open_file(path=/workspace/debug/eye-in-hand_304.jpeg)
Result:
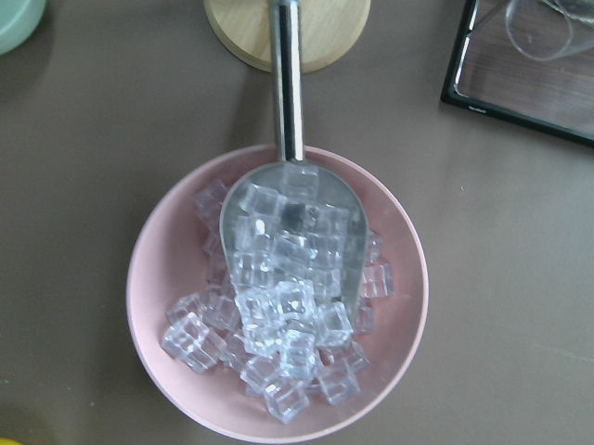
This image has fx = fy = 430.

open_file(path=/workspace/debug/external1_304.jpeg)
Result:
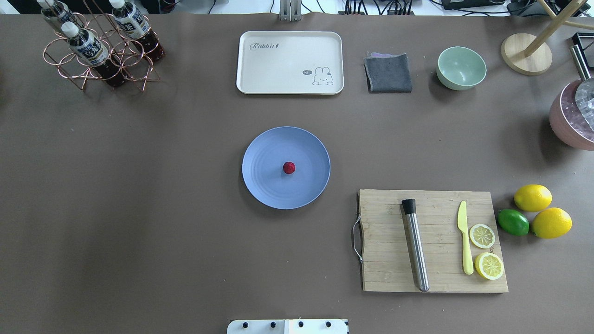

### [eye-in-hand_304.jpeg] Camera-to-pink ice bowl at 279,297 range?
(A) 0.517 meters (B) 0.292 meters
(B)

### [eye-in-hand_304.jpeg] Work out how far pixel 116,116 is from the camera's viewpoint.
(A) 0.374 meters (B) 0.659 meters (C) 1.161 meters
(A)

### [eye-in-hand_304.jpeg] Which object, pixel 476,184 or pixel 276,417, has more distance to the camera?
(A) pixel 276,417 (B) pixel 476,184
(B)

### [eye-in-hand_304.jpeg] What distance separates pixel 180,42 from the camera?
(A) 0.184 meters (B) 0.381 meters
(B)

